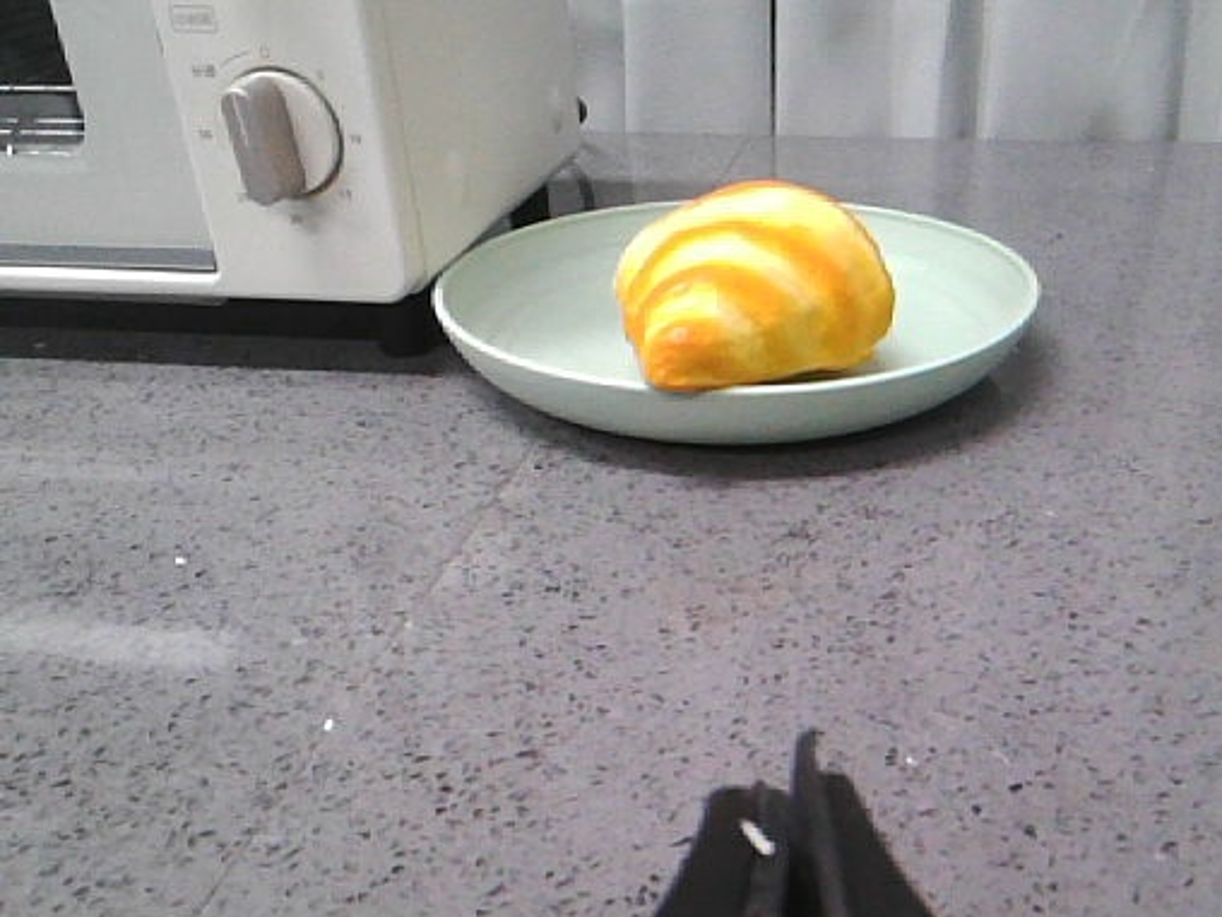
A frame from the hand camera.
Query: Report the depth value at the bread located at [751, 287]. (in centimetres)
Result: 31.1 cm
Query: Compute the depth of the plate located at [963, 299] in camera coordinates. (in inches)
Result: 16.3 in
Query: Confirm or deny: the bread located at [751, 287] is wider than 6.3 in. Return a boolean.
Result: False
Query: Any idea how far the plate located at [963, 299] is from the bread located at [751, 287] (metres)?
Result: 0.128 m
